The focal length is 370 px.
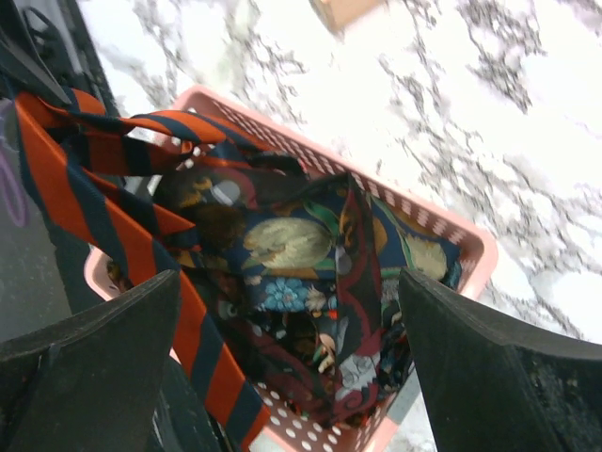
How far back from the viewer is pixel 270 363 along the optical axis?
300 millimetres

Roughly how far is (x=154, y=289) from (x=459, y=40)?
36.3cm

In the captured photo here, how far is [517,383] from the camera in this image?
65 millimetres

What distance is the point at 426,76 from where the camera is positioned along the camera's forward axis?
35.6cm

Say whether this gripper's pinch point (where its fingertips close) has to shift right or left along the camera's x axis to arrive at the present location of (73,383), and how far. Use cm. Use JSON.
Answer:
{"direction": "left", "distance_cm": 4.3}

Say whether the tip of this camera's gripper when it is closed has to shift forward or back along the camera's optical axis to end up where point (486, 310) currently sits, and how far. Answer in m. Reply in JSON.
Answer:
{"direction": "back", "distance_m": 0.053}

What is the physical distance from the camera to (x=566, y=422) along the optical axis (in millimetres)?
57

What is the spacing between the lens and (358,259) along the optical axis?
0.256 meters

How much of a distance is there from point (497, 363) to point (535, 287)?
0.286 meters

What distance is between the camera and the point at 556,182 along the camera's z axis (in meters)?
0.314

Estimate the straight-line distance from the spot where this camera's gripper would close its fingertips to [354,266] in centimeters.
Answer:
11.1

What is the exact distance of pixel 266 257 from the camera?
27.6 cm

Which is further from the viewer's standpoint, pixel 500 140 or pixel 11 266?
pixel 11 266

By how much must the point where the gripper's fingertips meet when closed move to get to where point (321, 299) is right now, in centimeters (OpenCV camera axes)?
(1.9, 3.2, 11.7)

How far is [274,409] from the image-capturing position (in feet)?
0.984

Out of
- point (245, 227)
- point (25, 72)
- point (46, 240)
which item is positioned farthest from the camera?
point (46, 240)

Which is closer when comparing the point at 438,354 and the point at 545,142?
the point at 438,354

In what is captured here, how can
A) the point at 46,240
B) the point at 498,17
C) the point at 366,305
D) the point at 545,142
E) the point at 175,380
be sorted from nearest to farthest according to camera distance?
1. the point at 366,305
2. the point at 545,142
3. the point at 498,17
4. the point at 175,380
5. the point at 46,240

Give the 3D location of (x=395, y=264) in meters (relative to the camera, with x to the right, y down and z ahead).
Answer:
(0.064, 0.025, 0.259)

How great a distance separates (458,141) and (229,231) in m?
0.224

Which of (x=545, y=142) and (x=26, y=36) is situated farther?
(x=545, y=142)

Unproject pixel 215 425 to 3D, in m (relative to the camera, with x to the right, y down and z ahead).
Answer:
(-0.090, 0.202, 0.377)

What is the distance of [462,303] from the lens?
10.1cm

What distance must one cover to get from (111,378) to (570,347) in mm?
102

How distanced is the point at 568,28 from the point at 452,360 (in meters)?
0.370

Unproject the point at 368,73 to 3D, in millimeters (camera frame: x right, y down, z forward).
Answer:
(65, -156, 372)

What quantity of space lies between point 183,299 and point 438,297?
0.577 ft
